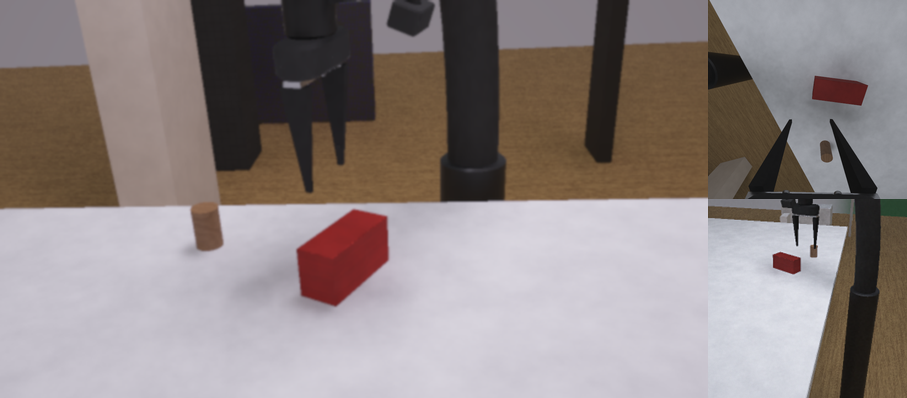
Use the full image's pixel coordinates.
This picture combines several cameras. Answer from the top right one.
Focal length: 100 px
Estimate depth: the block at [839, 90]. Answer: Around 18.8 centimetres.
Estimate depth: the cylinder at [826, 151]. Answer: Around 25.5 centimetres.
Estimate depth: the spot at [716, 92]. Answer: Around 101.4 centimetres.
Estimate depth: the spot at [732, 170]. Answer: Around 113.5 centimetres.
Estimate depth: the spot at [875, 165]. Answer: Around 31.5 centimetres.
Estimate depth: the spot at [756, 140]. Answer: Around 119.7 centimetres.
